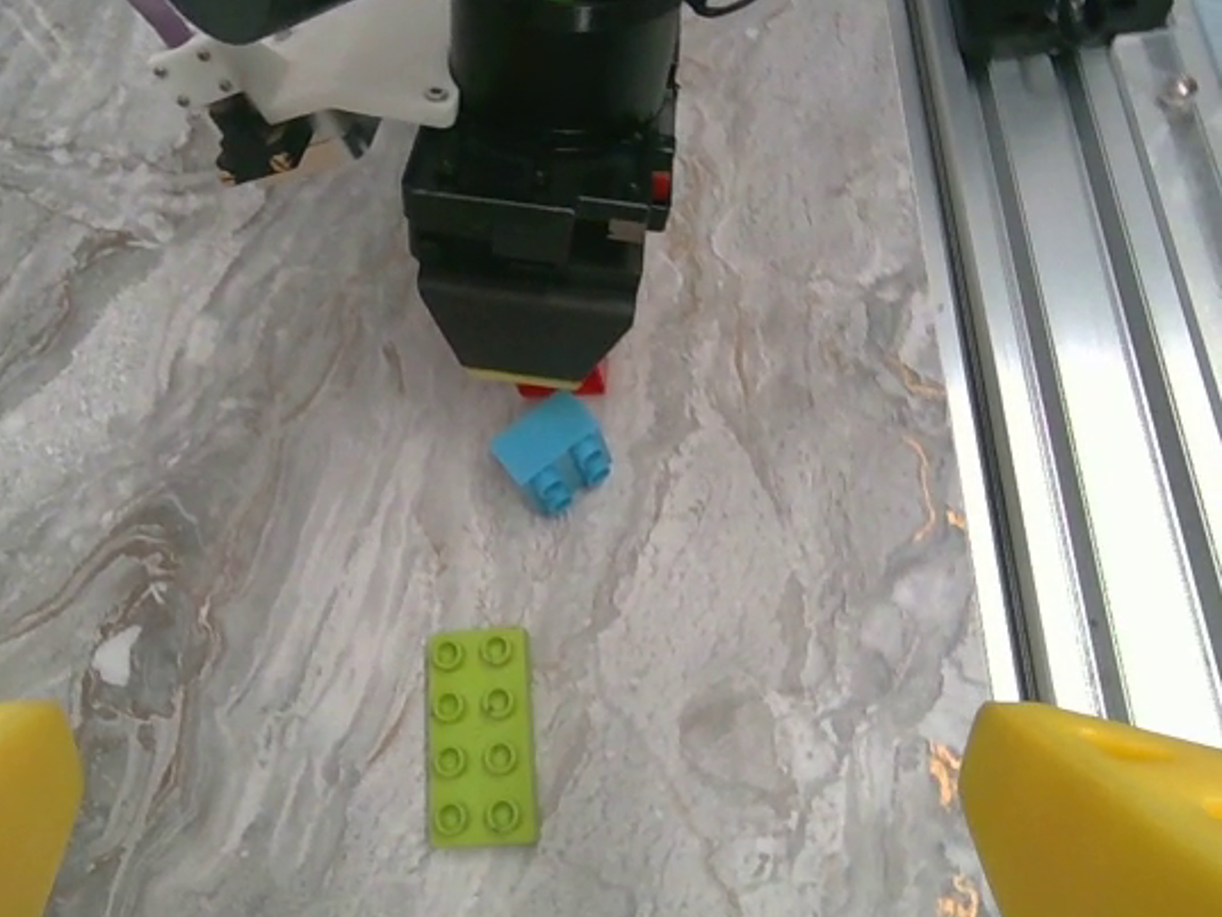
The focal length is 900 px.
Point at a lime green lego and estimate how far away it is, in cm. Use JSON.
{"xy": [479, 690], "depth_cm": 27.9}
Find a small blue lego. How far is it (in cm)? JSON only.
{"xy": [550, 452], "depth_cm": 28.4}
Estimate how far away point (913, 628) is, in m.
0.265
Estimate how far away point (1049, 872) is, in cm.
7.9
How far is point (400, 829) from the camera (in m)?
0.277
